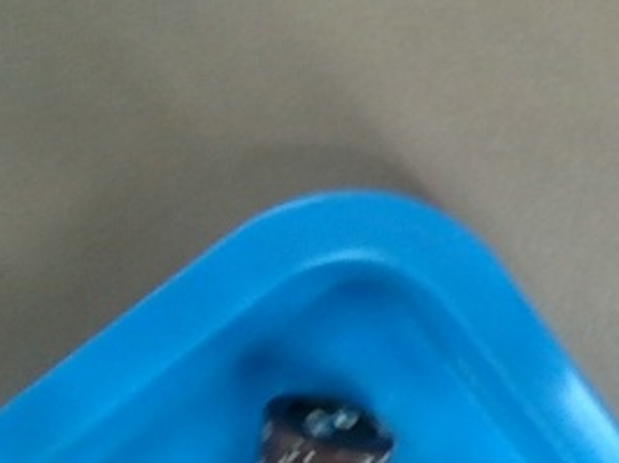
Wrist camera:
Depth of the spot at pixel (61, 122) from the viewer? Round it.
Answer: Roughly 21cm from the viewpoint.
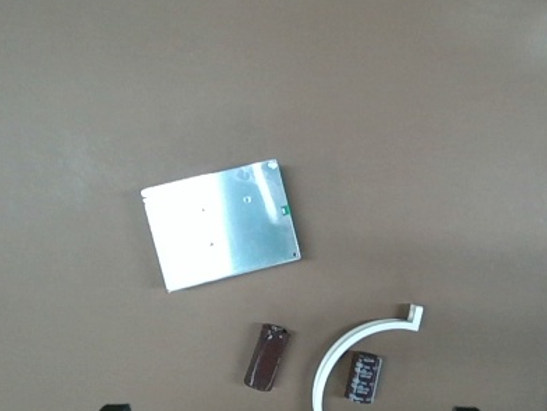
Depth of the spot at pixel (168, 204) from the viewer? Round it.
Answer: Roughly 52cm from the viewpoint.
